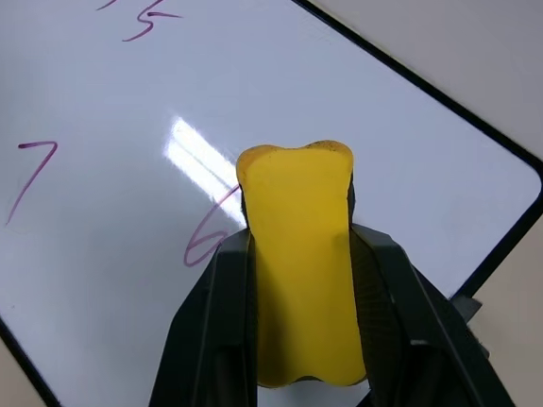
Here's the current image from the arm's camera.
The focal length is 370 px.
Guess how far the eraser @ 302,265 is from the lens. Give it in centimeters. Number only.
9.4
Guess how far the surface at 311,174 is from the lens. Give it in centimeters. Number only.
10.1
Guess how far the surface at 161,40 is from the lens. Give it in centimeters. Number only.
18.1
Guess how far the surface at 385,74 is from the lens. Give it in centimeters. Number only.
16.7
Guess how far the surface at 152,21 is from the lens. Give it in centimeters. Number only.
18.4
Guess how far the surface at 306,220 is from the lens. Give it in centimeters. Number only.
9.8
